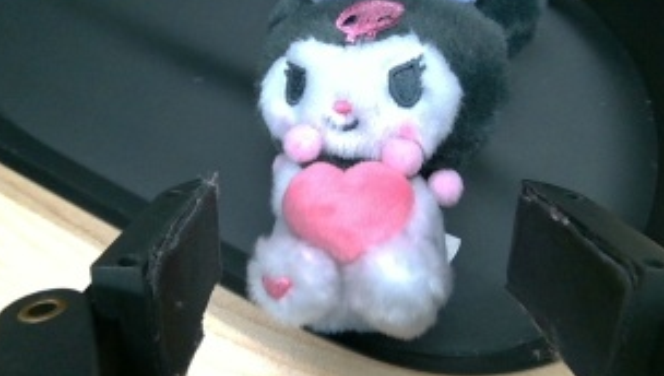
Compute the depth of the spot at pixel (x=507, y=158) in camera coordinates. Measure in cm. Answer: roughly 16.5 cm
Compute the depth of the spot at pixel (x=638, y=79) in camera coordinates. Measure in cm. Answer: roughly 16.6 cm
Compute the depth of the spot at pixel (x=55, y=320) in camera coordinates. Measure in cm. Answer: roughly 6.2 cm
Compute the depth of the spot at pixel (x=562, y=141) in camera coordinates. Measure in cm. Answer: roughly 16.5 cm
Compute the depth of the spot at pixel (x=499, y=307) in camera coordinates. Measure in cm. Answer: roughly 15.4 cm
Compute the depth of the spot at pixel (x=215, y=44) in camera coordinates. Measure in cm. Answer: roughly 18.0 cm
How far back from the lens is the spot at pixel (x=51, y=160), in cm? Answer: roughly 17.6 cm
